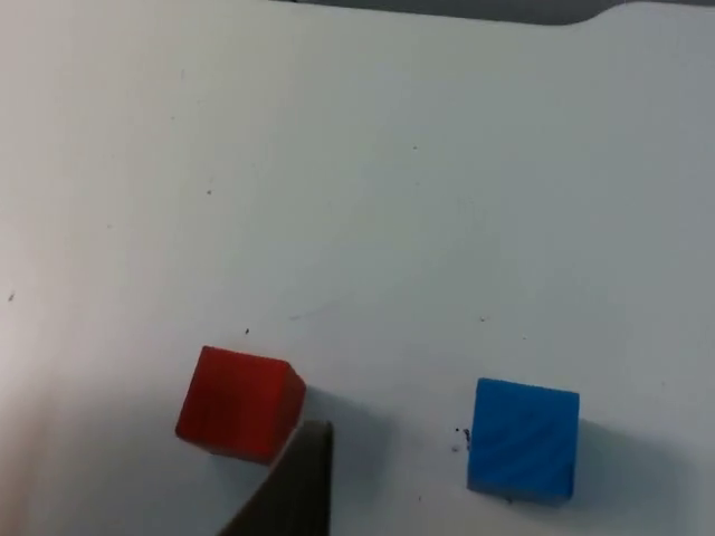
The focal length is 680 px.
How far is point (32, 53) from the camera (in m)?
0.562
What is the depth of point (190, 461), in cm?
40.1
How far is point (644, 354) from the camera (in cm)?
38.9
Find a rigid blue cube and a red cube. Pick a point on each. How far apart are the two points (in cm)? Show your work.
Rigid blue cube: pixel (525, 427), depth ≈ 33.1 cm
Red cube: pixel (244, 399), depth ≈ 35.8 cm
Gap in the image plane ≈ 14.1 cm
Depth gap = 35.8 − 33.1 = 2.7 cm
Straight-line distance = √(gap in the image plane² + depth gap²) = √(14.1² + 2.7²) = 14.4 cm
